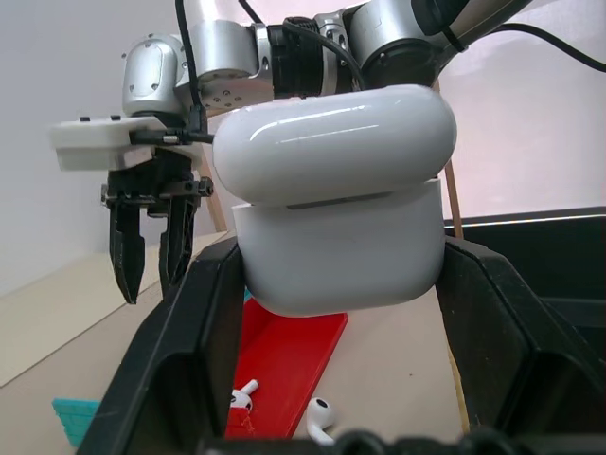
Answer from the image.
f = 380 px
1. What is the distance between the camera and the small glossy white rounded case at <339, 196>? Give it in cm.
7.9 centimetres
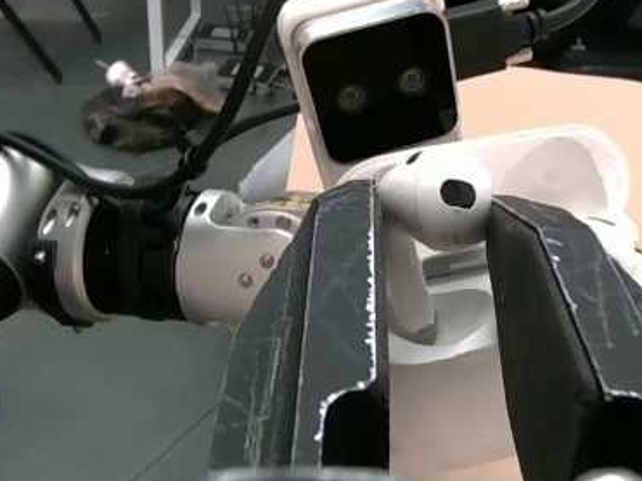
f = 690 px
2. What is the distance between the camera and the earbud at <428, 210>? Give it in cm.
9.6 centimetres
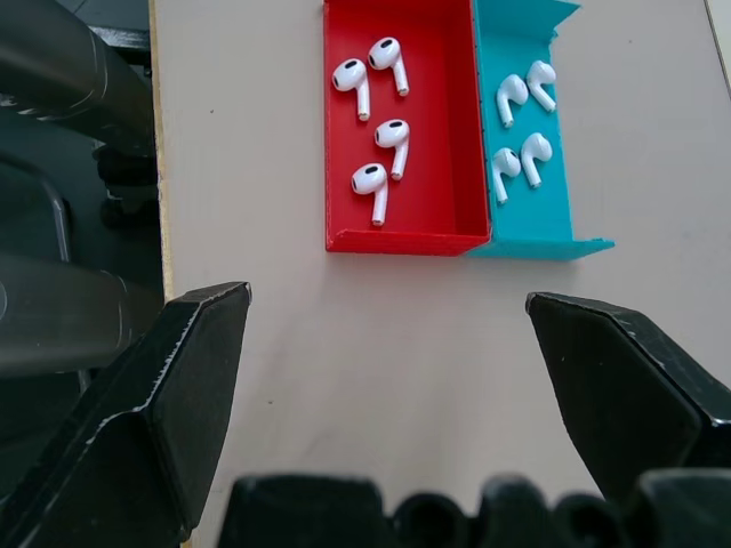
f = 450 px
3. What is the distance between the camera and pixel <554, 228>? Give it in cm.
25.9 centimetres
